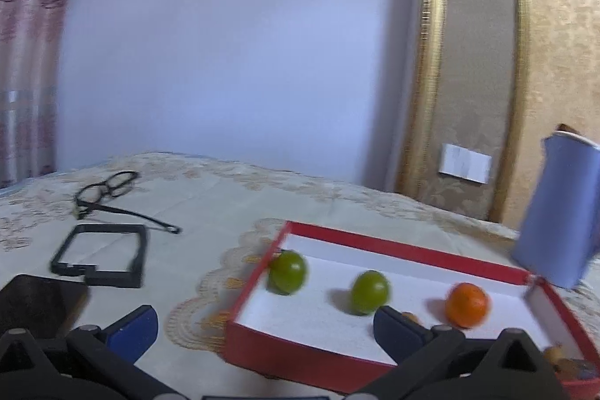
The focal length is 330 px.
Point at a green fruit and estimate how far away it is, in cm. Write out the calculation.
Position in the image: (372, 288)
Edges: (370, 270), (370, 314)
Size in the image = 314 - 270 = 44 px
True size ~ 3.5 cm
Depth = focal length * true size / size in the image = 330 * 3.5 / 44 = 26.2 cm
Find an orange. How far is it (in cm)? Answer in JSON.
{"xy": [467, 306], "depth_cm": 23.8}
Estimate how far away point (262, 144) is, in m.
0.986
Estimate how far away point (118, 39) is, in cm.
90.0
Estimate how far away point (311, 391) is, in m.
0.178
